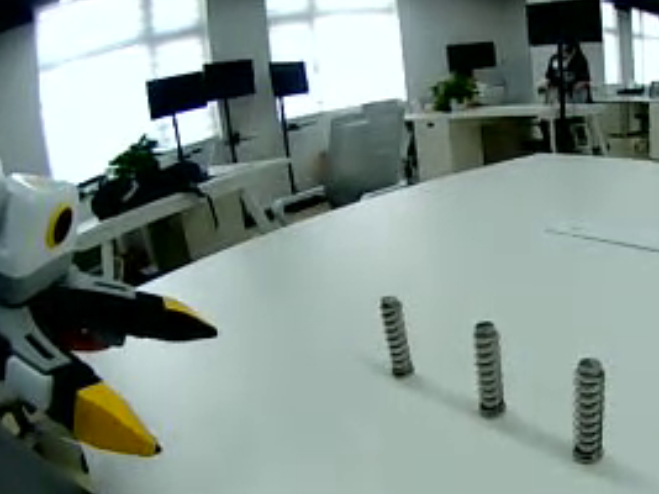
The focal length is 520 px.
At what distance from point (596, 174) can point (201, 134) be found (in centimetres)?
442.3

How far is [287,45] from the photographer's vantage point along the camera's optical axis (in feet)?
16.779

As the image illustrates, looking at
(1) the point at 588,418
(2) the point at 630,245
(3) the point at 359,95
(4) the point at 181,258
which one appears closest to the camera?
(1) the point at 588,418

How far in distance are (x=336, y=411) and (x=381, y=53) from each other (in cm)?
580.4

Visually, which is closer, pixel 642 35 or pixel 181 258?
pixel 181 258

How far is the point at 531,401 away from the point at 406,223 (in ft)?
1.660

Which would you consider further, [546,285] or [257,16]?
[257,16]

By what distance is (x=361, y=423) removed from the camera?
0.318m

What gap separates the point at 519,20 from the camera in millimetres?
6548

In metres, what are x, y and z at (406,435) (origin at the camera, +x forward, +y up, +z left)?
(0.295, -0.113, -0.043)

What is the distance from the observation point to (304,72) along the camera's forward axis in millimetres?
5015

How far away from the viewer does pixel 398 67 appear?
5788 millimetres

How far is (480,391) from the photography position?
0.966ft

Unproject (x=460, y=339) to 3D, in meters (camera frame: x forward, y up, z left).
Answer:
(0.398, -0.074, -0.104)

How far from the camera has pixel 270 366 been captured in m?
0.430

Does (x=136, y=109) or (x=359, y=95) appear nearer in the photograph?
(x=136, y=109)

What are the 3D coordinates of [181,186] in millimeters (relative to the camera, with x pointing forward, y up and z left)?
(2298, 288, 684)

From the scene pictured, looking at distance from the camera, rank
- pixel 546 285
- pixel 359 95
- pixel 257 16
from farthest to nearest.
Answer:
pixel 359 95 → pixel 257 16 → pixel 546 285

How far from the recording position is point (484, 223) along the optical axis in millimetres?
704

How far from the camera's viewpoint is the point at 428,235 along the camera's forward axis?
700mm

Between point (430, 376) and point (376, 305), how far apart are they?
0.513 ft

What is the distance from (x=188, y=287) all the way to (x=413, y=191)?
49.8 centimetres

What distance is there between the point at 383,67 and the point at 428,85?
63.2 cm
